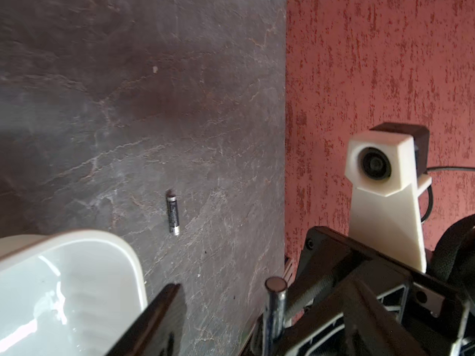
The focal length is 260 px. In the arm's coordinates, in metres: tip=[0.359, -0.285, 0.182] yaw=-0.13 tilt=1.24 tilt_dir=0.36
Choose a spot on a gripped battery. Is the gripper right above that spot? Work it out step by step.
Gripped battery: at (273, 303)
Spot straight below the gripper: (5, 237)
Offset right in the image ≈ 0.008 m
Offset up in the image ≈ -0.008 m
Image right, in the arm's axes = (cos(yaw), sin(yaw)) = (cos(-0.13), sin(-0.13)) = (0.992, -0.130)
Image up, in the arm's axes = (-sin(yaw), cos(yaw)) = (0.130, 0.992)
Move = offset right × image right + offset up × image up = 0.008 × (0.992, -0.130) + (-0.008) × (0.130, 0.992) = (0.007, -0.009) m
Goal = tip + move = (0.359, -0.285) + (0.007, -0.009) = (0.366, -0.294) m
Distance to move = √(0.007² + (-0.009)²) = 0.011 m
Lined up (within 0.02 m)? 0.011 < 0.02, so yes
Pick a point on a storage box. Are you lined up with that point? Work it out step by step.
Storage box: at (51, 243)
Spot straight below the gripper: (5, 237)
Offset right in the image ≈ -0.012 m, ignoring height (the point only appears right of the landing spot because of the viewpoint)
Offset up in the image ≈ 0.008 m, ignoring height (the point only appears below the landing spot because of the viewpoint)
Image right, in the arm's axes = (cos(yaw), sin(yaw)) = (cos(-0.13), sin(-0.13)) = (0.992, -0.130)
Image up, in the arm's axes = (-sin(yaw), cos(yaw)) = (0.130, 0.992)
Move = offset right × image right + offset up × image up = -0.012 × (0.992, -0.130) + 0.008 × (0.130, 0.992) = (-0.011, 0.009) m
Goal = tip + move = (0.359, -0.285) + (-0.011, 0.009) = (0.348, -0.276) m
Distance to move = √((-0.011)² + 0.009²) = 0.014 m
Lined up (within 0.02 m)? 0.014 < 0.02, so yes
